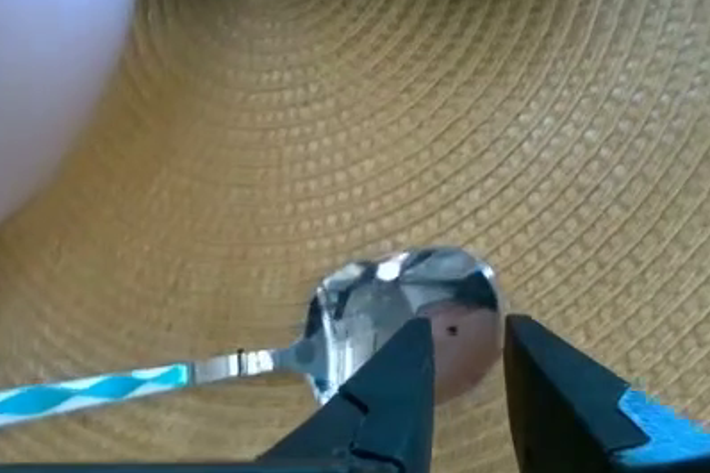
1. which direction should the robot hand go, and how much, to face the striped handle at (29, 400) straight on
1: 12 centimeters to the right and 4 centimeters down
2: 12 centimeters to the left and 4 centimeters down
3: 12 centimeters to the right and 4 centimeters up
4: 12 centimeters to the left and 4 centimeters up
2: 12 centimeters to the left and 4 centimeters down
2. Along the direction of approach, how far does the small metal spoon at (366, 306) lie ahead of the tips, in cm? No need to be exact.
3 centimeters
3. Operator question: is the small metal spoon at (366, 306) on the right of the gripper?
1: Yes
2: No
2: No
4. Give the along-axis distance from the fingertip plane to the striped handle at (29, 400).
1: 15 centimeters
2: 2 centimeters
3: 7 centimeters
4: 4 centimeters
4: 4 centimeters
